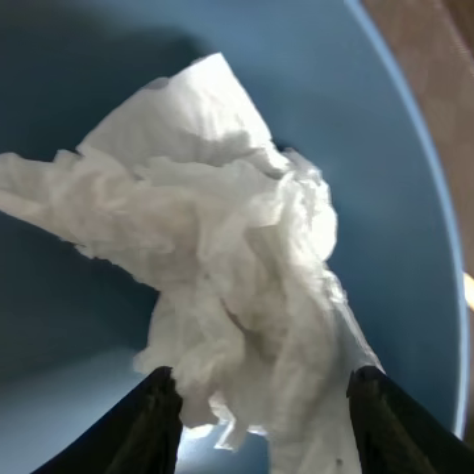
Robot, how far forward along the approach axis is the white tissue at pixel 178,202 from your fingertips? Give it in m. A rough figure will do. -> About 0.01 m, forward only.
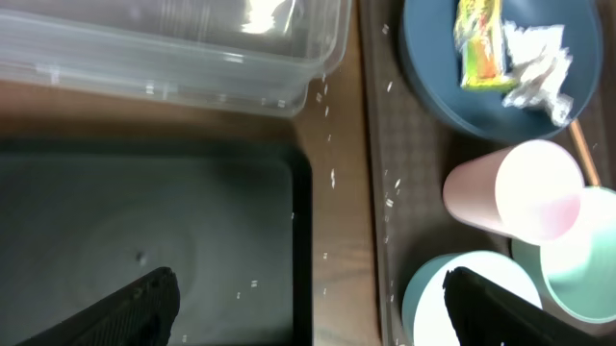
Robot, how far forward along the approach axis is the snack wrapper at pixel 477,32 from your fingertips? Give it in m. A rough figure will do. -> About 0.26 m, forward only.
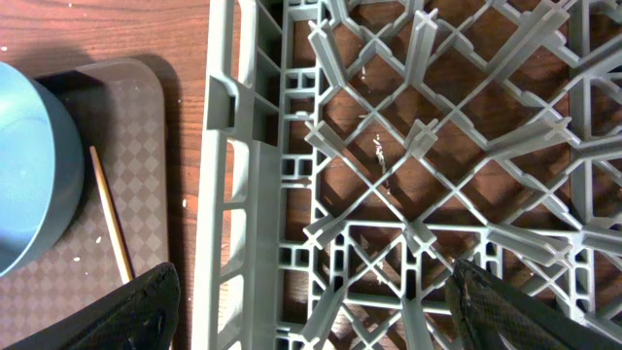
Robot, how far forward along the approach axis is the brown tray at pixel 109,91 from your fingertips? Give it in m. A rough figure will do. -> About 0.24 m, forward only.
